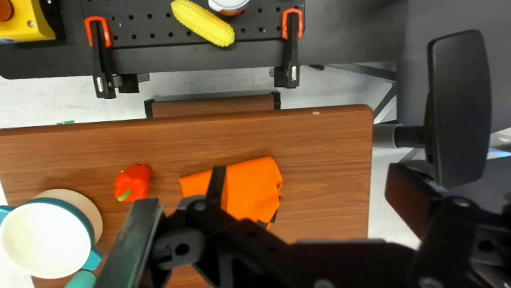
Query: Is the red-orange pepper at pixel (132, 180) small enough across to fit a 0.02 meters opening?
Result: Nope
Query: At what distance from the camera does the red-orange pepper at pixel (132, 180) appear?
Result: 16.0 inches
